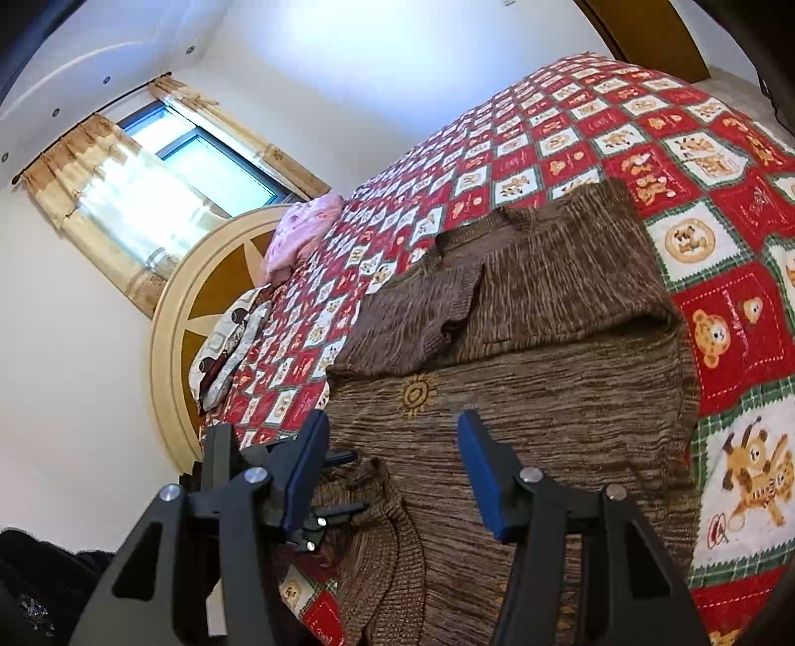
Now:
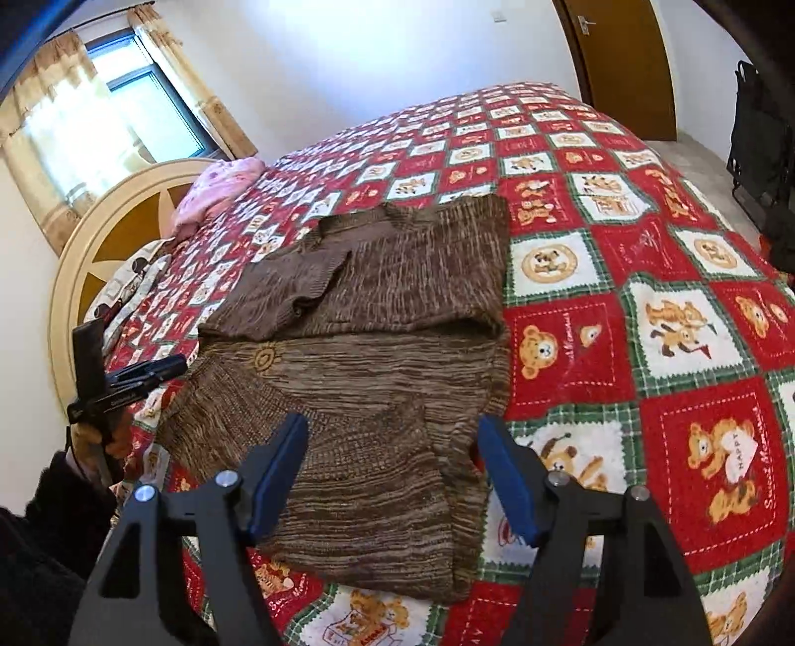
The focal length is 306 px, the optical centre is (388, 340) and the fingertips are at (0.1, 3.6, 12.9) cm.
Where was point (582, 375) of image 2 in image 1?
[760, 354]
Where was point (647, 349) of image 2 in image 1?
out of view
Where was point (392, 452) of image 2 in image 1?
[595, 474]
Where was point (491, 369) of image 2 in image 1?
[680, 365]
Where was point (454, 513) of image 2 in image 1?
[667, 526]
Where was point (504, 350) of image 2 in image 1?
[686, 342]
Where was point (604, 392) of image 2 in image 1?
[779, 367]
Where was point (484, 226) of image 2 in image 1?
[616, 213]
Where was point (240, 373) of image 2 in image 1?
[388, 414]
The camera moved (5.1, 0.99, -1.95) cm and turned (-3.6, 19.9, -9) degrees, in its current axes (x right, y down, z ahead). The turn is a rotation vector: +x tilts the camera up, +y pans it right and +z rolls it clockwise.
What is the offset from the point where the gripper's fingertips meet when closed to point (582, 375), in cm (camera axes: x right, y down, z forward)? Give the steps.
Match in image 1: (760, 354)
Lens distortion: too large to triangulate
Depth by eye ≈ 14.9 cm
Right of the camera ≈ 11.1 cm
Down from the camera ≈ 2.0 cm
From the fingertips = (right, down, depth) − fingertips = (11.1, 2.0, 14.9) − (0.1, 3.6, 12.9) = (11.0, -1.6, 2.0) cm
Between the fingers? no
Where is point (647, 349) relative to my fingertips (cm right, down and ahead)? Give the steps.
Match in image 1: out of view, so can't triangulate
Depth by eye ≈ 13.4 cm
Right of the camera ≈ 15.5 cm
Down from the camera ≈ 0.6 cm
From the fingertips = (right, down, depth) − fingertips = (15.5, 0.6, 13.4) − (0.1, 3.6, 12.9) = (15.4, -3.0, 0.5) cm
Between the fingers? no
